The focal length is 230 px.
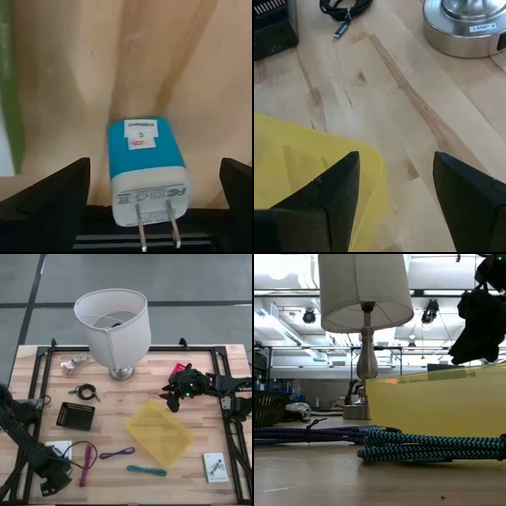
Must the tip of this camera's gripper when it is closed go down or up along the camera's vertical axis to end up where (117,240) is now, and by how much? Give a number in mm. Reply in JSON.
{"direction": "down", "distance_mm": 62}

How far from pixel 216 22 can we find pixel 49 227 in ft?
0.297

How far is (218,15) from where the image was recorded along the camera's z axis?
0.082 metres

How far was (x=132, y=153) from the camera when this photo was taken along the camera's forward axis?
0.298ft

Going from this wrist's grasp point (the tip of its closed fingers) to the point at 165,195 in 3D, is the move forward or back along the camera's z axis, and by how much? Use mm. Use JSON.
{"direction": "back", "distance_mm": 23}

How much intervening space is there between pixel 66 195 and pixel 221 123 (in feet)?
0.287

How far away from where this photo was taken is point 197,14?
8.1cm

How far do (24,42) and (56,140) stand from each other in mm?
49

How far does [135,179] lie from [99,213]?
8.8 cm

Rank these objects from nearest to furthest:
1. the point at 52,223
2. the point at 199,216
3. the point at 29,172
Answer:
the point at 52,223, the point at 29,172, the point at 199,216

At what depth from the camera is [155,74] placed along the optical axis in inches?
3.75

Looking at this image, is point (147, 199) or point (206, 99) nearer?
point (147, 199)

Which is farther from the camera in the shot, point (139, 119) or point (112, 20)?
point (139, 119)

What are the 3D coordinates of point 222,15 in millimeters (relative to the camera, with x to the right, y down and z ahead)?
(36, -41, 82)

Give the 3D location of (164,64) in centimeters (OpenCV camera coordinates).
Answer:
(1.6, -2.5, 9.3)

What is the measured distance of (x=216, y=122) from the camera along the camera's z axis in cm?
12.0

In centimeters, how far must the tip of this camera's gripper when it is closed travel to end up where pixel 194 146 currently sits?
3.4

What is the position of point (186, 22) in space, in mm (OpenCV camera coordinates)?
(22, -38, 82)

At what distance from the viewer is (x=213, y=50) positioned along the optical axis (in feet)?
0.299

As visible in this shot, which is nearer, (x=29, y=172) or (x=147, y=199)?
(x=147, y=199)

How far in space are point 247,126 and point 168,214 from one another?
7.2cm

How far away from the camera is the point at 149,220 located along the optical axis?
3.69 inches

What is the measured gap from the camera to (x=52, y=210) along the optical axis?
0.069 meters

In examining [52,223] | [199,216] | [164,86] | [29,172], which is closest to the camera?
[52,223]

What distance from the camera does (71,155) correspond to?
121mm

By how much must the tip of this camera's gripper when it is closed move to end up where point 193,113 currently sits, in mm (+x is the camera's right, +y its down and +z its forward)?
(19, -26, 4)
